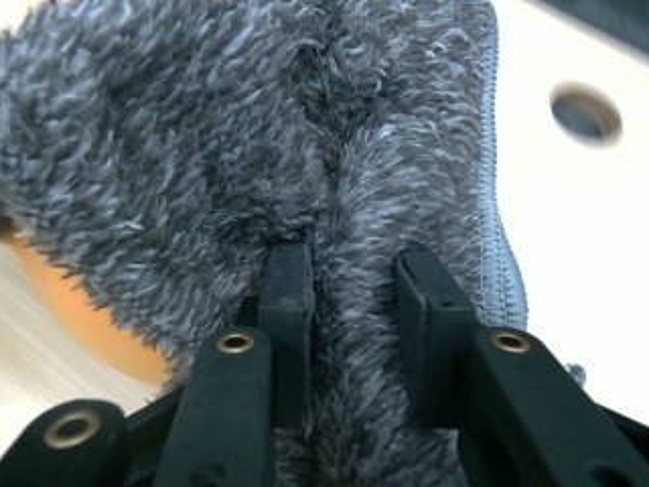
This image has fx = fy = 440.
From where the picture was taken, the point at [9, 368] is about 19.7 centimetres away.
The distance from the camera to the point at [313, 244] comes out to 9.8 centimetres.
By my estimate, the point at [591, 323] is 24.1 centimetres from the camera.
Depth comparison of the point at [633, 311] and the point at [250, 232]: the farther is the point at [633, 311].
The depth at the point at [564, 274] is 25.2 centimetres.
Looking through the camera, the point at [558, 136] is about 29.6 centimetres away.
